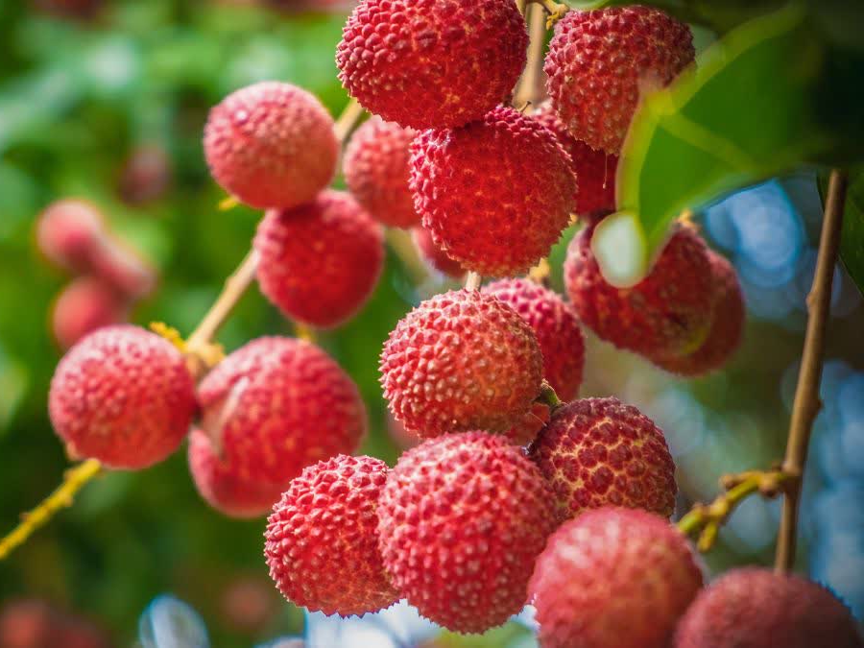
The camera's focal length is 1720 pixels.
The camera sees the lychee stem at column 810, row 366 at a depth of 29.2 cm.
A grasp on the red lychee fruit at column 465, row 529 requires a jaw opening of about 3.0 cm.
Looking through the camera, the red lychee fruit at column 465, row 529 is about 30.0 cm away.
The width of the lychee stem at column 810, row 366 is 0.4 cm.
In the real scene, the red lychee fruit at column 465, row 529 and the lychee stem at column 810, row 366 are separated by 6.5 cm, point to point.
